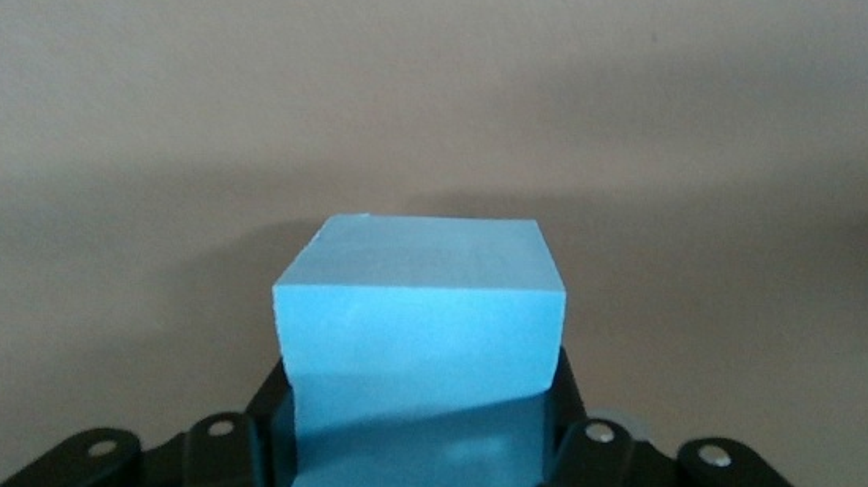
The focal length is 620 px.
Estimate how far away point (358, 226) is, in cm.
16.6
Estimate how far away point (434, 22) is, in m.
0.22
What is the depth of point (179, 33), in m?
0.21
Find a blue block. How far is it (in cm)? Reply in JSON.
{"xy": [419, 324], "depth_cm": 12.7}
